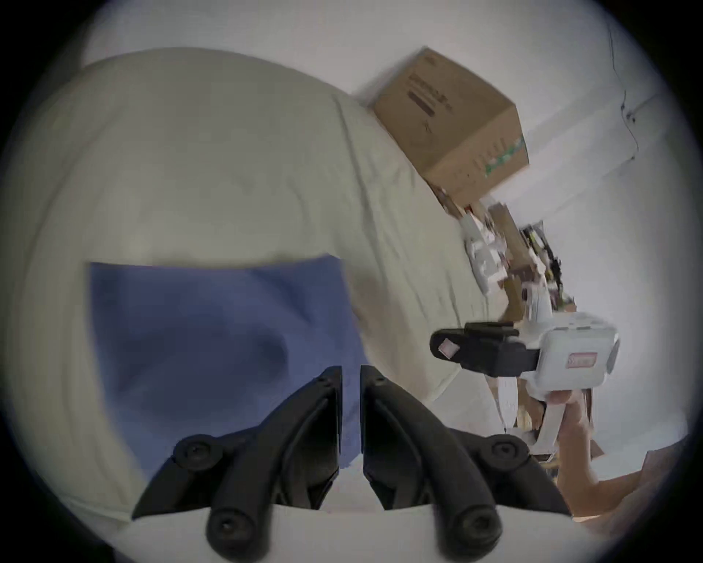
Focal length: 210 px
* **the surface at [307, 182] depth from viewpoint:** 276 millimetres.
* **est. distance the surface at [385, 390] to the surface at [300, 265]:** 162 millimetres.
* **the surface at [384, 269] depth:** 302 millimetres.
